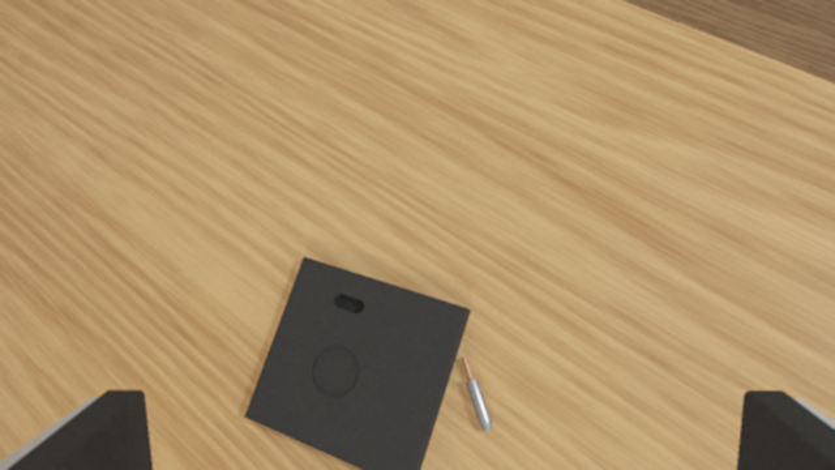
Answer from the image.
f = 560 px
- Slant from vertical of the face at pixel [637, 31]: 90°
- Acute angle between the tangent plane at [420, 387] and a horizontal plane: 0°
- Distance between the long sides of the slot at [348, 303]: 1.2 centimeters
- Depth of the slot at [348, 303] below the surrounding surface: 1.2 centimeters
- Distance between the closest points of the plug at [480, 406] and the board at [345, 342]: 0.6 centimeters
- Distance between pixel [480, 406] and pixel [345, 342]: 11.8 centimeters
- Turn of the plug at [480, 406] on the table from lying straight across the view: 72°
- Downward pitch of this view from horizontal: 69°
